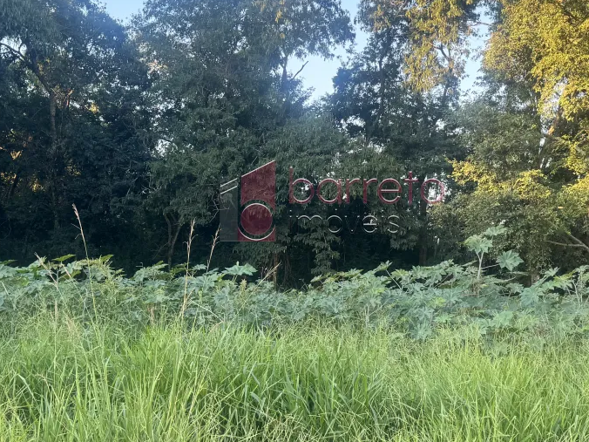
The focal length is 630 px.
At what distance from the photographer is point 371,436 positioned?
207 centimetres

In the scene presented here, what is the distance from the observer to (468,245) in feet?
14.6

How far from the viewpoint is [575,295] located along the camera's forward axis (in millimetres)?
4215

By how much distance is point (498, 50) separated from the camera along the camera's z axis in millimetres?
11165

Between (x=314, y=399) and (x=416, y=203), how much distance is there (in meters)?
14.8

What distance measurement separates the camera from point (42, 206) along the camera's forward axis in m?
18.2

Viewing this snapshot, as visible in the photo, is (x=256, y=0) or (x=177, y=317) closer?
(x=177, y=317)

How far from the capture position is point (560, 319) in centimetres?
373

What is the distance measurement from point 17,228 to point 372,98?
11058mm

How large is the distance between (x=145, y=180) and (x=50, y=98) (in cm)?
349

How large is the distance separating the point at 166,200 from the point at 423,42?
8020 mm

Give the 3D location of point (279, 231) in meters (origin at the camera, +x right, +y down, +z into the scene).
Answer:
(-0.37, 0.26, 16.65)

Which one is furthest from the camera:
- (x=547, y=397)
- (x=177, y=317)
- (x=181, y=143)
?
(x=181, y=143)

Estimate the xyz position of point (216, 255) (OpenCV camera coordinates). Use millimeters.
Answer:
(-2147, 958, 17885)

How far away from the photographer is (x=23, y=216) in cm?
1785

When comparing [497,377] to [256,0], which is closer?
[497,377]

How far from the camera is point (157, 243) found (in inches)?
750

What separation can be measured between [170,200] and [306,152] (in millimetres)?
3815

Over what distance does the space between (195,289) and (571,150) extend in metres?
8.74

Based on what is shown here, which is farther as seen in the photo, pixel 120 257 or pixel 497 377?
pixel 120 257

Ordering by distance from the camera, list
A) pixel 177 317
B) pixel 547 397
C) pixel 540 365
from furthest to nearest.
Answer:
pixel 177 317, pixel 540 365, pixel 547 397

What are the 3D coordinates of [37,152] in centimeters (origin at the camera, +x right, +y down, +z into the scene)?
(-711, -194, 1801)

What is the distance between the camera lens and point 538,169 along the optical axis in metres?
11.3
